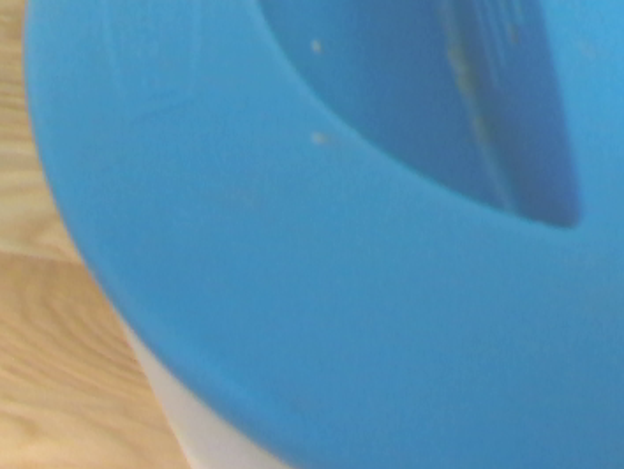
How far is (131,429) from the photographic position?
36.8cm

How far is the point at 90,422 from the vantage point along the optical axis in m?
0.369

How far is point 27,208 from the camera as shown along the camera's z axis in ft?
1.361

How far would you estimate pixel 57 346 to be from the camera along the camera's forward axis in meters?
0.385

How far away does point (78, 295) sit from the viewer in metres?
0.395

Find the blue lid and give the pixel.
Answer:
(466, 379)

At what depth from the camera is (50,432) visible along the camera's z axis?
0.368m

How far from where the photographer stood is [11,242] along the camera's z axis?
0.407 meters
